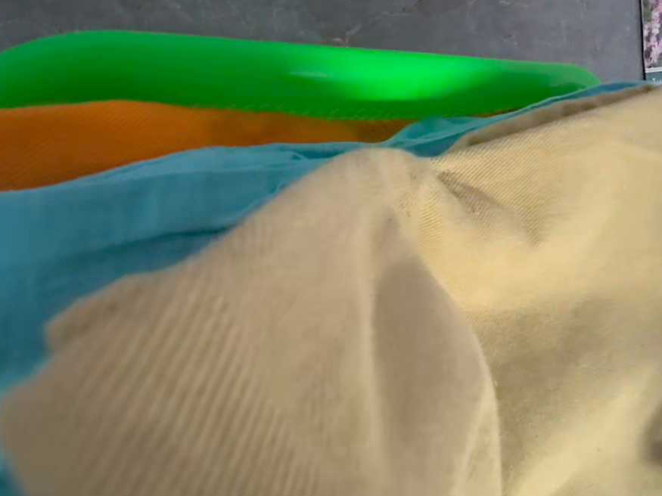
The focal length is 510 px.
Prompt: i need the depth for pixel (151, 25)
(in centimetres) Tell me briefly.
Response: Pixel (151, 25) appears at a camera distance of 25.7 centimetres.

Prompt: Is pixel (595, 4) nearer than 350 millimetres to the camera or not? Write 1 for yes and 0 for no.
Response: 0

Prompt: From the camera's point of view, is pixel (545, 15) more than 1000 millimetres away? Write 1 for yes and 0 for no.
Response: 0

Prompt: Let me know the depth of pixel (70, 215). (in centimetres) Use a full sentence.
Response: Relative to the camera, pixel (70, 215) sits at a depth of 11.4 centimetres.

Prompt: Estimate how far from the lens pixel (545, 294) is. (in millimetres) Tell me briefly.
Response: Pixel (545, 294) lies at roughly 221 millimetres from the camera.

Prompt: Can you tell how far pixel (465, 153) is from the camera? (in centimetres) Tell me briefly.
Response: The camera is separated from pixel (465, 153) by 19.8 centimetres.

